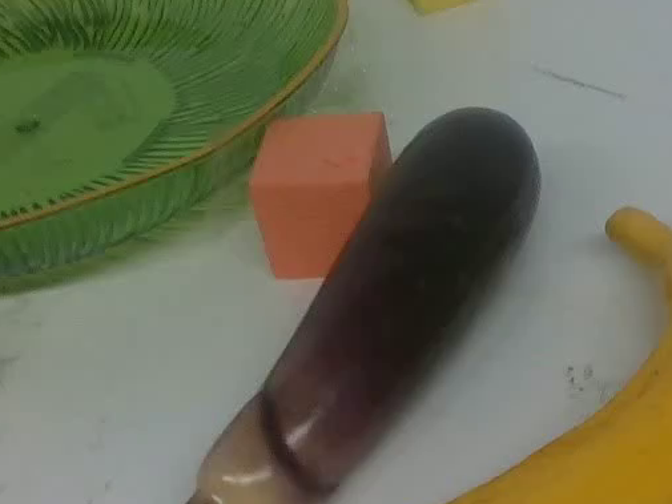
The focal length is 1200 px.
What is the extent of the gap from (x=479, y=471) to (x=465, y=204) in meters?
0.072

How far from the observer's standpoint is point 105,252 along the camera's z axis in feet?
1.315

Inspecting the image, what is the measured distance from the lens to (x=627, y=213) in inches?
13.35

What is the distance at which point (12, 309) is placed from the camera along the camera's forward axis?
15.24 inches

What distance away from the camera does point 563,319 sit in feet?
1.097

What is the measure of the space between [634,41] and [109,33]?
0.696 ft

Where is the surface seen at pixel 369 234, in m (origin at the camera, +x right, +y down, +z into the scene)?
(0.009, -0.005, 0.320)

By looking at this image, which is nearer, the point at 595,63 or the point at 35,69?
the point at 595,63

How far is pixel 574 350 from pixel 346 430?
0.244 ft

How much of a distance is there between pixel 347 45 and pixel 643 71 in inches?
4.62

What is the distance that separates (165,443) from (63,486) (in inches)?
1.09

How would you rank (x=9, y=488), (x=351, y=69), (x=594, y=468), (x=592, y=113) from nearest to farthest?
(x=594, y=468) → (x=9, y=488) → (x=592, y=113) → (x=351, y=69)

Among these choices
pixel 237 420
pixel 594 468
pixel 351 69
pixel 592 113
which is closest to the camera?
pixel 594 468

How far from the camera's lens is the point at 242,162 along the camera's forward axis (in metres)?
0.382

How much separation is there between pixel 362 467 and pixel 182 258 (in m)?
0.114

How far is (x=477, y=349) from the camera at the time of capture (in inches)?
13.09

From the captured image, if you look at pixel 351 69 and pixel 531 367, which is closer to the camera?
pixel 531 367

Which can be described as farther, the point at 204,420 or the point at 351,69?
the point at 351,69

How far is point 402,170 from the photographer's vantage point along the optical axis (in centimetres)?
33.8

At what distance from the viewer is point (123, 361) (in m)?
0.358

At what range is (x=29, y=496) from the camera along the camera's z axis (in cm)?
32.2

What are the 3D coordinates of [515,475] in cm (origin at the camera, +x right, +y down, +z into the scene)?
(3.8, 4.7, 25.1)

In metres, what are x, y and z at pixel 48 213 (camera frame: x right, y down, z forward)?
(-0.078, -0.010, 0.349)
